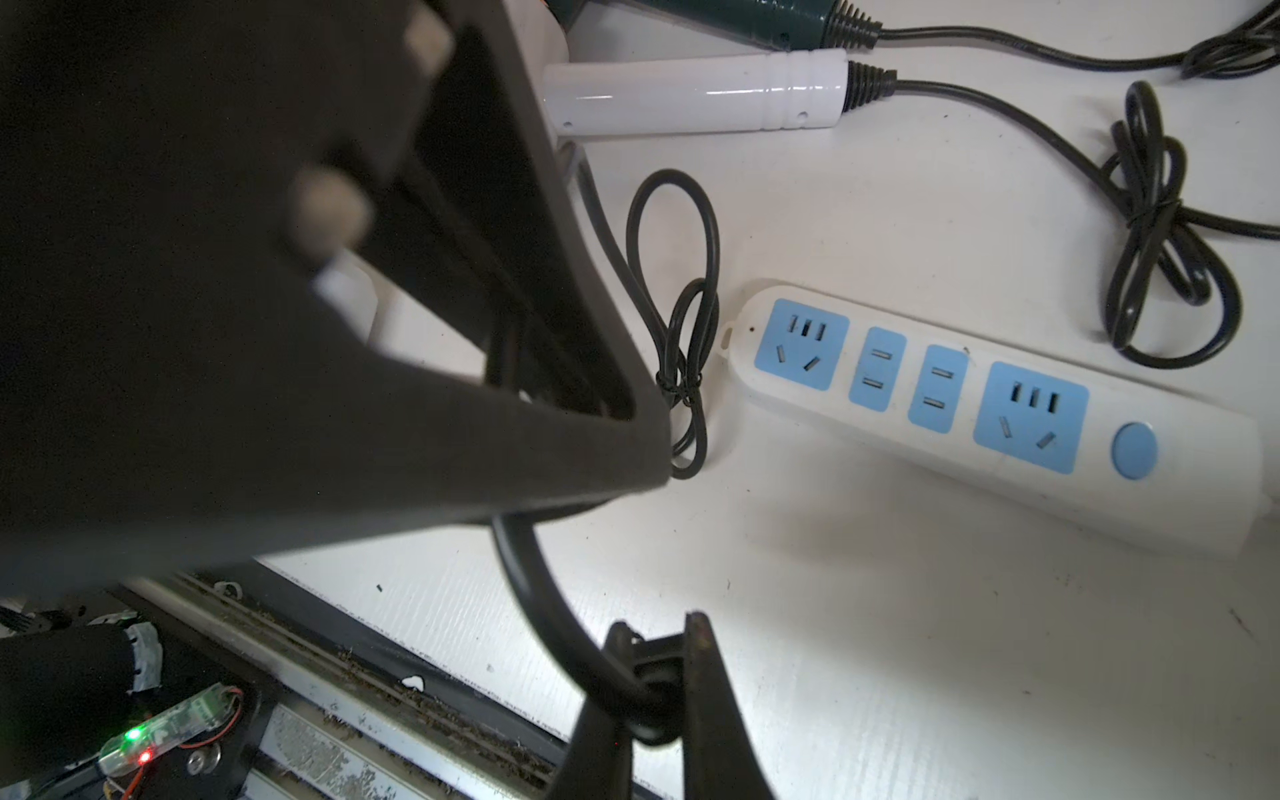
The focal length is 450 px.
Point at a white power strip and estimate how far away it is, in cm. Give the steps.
Position in the image: (1109, 451)
Opposite edges: (973, 483), (1016, 349)
Apparent size = √((1016 − 973)² + (483 − 349)²) = 141 px
Actual size ≈ 5.4 cm
Depth = focal length × actual size / apparent size = 450 × 5.4 / 141 = 17.2 cm
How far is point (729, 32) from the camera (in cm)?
28.1
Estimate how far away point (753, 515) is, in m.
0.21
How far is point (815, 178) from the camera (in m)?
0.26
